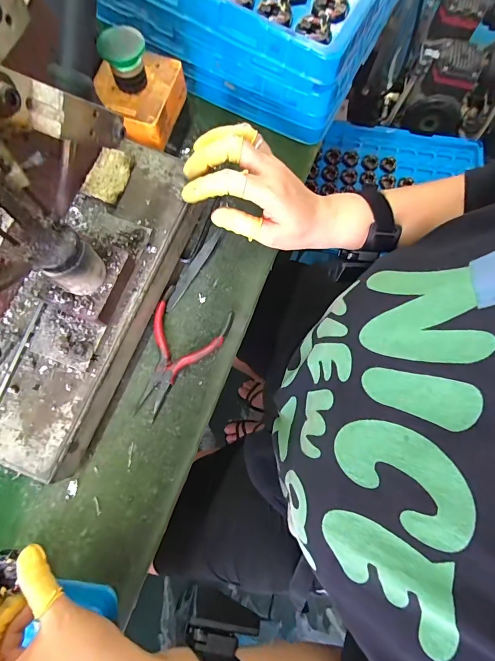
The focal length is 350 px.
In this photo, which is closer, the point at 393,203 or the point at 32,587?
the point at 32,587

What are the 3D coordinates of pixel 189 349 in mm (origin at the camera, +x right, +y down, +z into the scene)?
(-56, 20, 333)

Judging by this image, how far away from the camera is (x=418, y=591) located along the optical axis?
16.6 cm

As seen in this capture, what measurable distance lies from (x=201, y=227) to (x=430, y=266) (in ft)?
0.732

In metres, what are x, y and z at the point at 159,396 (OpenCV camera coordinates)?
(-0.082, 0.061, 0.316)

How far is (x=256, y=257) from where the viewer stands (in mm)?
356

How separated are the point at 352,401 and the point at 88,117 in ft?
0.765

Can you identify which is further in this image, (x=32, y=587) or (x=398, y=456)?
(x=32, y=587)

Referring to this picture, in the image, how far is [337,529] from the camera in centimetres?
21.3

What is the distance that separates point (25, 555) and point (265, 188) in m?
0.338

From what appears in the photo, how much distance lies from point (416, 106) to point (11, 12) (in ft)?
2.750

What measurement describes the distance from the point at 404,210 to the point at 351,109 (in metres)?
0.720

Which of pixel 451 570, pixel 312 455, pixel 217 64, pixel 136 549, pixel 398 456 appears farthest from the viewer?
pixel 217 64

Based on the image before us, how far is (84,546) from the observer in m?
0.286

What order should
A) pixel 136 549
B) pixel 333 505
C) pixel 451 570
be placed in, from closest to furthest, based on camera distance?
pixel 451 570, pixel 333 505, pixel 136 549

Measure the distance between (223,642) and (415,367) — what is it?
26.4cm

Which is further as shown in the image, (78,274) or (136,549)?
(136,549)

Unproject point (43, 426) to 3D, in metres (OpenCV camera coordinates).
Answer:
(-0.159, 0.075, 0.264)

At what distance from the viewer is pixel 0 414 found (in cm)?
26.5

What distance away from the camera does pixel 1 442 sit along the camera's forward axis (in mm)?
260

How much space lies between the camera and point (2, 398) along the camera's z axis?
26.8cm

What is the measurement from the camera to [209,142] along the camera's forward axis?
304 mm

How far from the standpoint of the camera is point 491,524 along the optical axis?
0.498 ft
